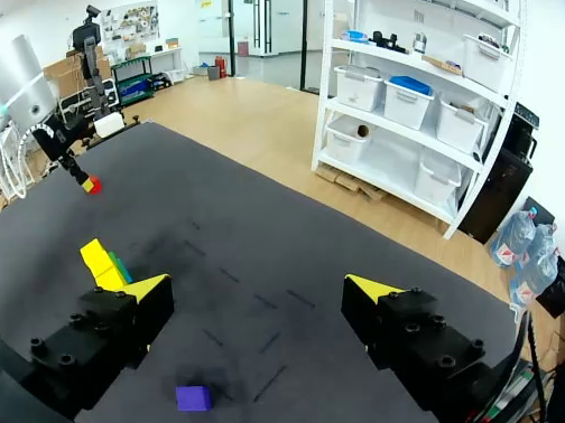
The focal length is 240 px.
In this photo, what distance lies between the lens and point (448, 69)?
30.71 inches

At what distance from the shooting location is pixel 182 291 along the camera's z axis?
299 millimetres

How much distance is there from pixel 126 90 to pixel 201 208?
3.45m

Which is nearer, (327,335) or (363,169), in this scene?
(327,335)

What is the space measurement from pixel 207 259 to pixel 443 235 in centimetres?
151.9

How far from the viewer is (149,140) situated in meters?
0.60

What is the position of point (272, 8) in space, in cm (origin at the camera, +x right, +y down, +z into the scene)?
(-8.0, -297.1, 252.5)

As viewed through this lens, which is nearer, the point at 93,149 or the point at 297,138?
the point at 93,149

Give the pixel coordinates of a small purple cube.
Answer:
(192, 398)

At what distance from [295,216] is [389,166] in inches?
53.37

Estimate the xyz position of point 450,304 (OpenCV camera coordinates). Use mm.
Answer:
(268, 153, 286)

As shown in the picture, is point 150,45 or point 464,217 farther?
point 150,45

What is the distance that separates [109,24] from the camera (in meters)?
1.99

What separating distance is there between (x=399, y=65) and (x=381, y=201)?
96.6 cm

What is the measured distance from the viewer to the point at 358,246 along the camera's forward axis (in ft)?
1.22

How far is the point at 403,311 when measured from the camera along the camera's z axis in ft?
0.23

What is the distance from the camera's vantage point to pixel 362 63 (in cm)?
141.2

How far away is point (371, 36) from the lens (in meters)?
1.25
